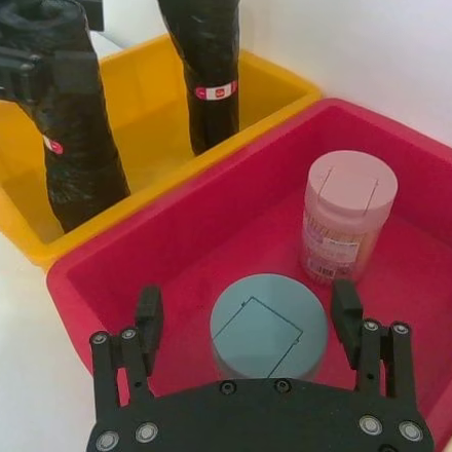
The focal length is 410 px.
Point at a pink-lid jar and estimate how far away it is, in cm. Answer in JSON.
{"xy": [344, 217], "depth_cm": 21.6}
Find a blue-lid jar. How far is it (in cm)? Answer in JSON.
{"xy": [269, 338], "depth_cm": 16.2}
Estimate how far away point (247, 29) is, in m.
0.356
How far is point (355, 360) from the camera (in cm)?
14.3
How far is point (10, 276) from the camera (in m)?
0.286
